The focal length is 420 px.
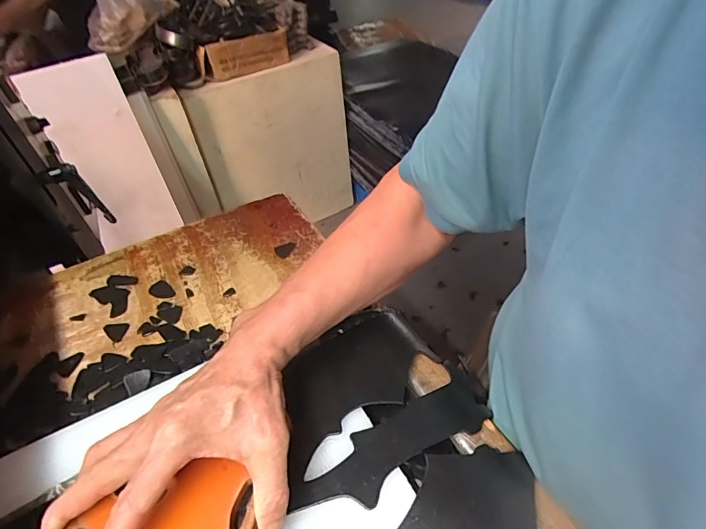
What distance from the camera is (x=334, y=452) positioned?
1.048 feet

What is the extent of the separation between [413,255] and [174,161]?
1.324 metres

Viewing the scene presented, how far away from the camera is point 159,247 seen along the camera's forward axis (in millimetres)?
545

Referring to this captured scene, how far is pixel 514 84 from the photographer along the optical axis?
0.841 feet

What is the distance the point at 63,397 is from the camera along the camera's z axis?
403 millimetres

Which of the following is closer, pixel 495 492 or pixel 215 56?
pixel 495 492

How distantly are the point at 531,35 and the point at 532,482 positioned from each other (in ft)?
0.947

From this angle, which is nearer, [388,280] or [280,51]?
[388,280]

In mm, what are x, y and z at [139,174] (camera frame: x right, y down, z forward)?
(-714, -300, 1416)

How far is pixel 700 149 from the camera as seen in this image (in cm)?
17.0

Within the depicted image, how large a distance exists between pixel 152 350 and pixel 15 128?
0.480 meters

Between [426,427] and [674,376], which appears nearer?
[674,376]

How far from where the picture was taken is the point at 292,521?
0.286 m

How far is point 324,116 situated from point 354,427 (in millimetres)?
1484

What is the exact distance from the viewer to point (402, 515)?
28.5 cm

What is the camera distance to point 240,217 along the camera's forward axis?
0.578m

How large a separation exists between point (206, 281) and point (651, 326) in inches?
17.13

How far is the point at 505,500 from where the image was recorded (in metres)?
0.288

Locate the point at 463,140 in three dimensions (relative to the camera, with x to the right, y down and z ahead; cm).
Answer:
(7.9, -9.0, 30.6)

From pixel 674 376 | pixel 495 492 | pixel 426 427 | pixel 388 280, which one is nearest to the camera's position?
pixel 674 376

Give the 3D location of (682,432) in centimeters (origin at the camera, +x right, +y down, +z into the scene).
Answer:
(14.9, 7.6, 19.1)

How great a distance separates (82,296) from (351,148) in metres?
1.395

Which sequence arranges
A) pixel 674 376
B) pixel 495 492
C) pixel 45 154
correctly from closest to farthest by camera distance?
pixel 674 376, pixel 495 492, pixel 45 154
